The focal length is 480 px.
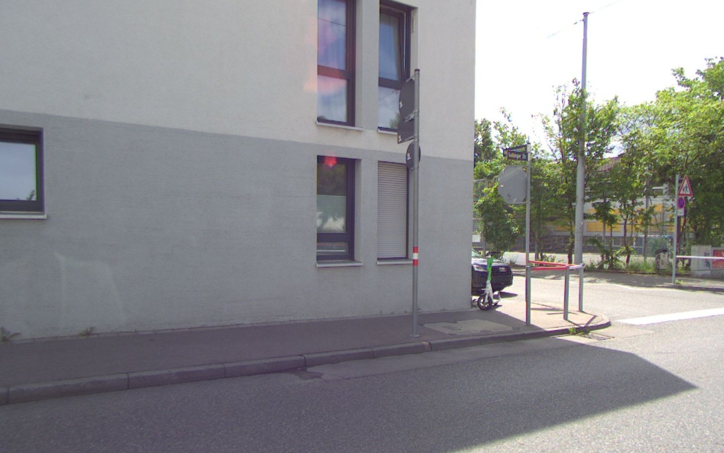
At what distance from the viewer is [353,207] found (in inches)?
338

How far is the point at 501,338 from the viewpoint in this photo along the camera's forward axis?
7.66 meters

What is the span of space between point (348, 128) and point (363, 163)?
2.14 ft

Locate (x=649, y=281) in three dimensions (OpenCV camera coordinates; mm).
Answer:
(10298, 1898, 17766)

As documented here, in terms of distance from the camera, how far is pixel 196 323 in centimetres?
695

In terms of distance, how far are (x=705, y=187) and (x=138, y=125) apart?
25795 millimetres

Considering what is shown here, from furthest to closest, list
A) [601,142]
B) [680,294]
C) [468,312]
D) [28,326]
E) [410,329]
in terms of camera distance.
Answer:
[601,142]
[680,294]
[468,312]
[410,329]
[28,326]

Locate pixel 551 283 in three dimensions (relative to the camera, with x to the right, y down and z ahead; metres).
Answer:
(6.52, 1.88, 16.91)

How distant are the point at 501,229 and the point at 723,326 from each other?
1594 cm

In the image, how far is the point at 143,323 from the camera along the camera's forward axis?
21.5 feet

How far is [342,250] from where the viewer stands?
8.65 metres

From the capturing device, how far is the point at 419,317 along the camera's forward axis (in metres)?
8.33

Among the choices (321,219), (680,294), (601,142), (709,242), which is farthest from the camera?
(709,242)

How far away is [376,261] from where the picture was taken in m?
8.74

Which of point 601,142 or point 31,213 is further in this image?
point 601,142

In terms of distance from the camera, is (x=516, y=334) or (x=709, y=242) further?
(x=709, y=242)

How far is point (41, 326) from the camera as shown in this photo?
19.2ft

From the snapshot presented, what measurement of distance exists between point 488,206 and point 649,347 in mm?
19130

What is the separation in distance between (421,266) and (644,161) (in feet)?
54.9

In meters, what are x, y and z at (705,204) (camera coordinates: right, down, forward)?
(15.34, -0.91, 22.43)

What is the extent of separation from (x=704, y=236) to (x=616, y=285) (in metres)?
11.5

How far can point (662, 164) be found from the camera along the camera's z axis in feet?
76.5

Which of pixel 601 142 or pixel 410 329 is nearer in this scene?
pixel 410 329
